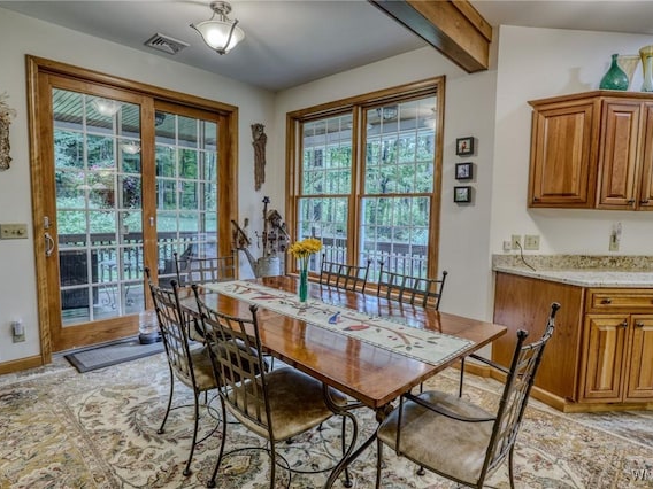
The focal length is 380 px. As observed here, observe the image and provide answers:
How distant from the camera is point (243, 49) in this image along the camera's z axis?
3.46 m

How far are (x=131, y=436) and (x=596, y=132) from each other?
3582 mm

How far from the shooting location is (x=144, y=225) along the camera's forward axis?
381 cm

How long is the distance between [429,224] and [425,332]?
174 centimetres

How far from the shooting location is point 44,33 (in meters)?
3.06

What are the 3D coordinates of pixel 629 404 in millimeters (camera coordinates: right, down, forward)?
(2084, 1102, 2555)

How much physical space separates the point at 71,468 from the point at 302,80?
3952 millimetres

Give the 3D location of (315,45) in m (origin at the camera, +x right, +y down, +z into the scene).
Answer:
(-0.09, -1.76, 3.33)

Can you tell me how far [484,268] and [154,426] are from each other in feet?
8.47

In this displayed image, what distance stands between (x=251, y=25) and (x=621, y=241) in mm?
3394

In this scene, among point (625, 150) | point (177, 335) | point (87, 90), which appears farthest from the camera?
point (87, 90)

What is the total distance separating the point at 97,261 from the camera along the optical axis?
3.55m

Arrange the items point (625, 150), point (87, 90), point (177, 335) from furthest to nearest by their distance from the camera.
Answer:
point (87, 90)
point (625, 150)
point (177, 335)

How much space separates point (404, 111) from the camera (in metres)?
3.60

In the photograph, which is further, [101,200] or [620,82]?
[101,200]

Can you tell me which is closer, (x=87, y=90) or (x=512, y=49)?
(x=512, y=49)

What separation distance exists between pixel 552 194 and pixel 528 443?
1749 millimetres

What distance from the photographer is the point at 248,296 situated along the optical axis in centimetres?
253

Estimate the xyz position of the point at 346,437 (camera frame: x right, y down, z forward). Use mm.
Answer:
(121, 1144, 2221)

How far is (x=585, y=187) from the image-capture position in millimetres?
2668

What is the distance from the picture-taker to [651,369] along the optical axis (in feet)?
8.19

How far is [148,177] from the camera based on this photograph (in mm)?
3804

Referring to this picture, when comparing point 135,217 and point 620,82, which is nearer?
point 620,82
